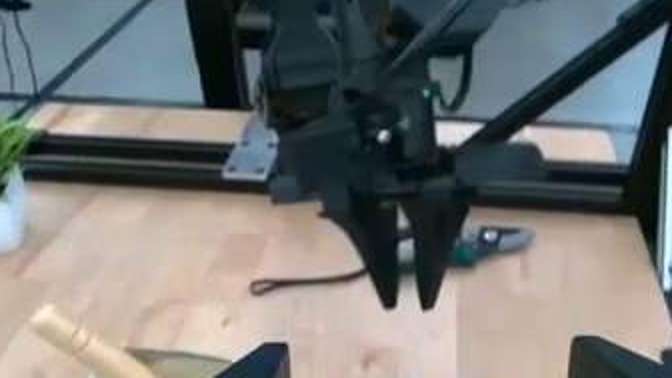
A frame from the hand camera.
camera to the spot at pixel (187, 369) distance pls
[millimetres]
339
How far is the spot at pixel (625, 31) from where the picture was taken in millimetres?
566
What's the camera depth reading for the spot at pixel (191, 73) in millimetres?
2999
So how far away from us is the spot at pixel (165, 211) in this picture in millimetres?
701
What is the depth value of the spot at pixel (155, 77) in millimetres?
2981
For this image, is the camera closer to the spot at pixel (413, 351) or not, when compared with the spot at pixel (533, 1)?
Yes
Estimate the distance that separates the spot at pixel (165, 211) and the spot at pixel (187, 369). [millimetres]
383
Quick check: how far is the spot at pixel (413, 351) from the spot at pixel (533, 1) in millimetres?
3386
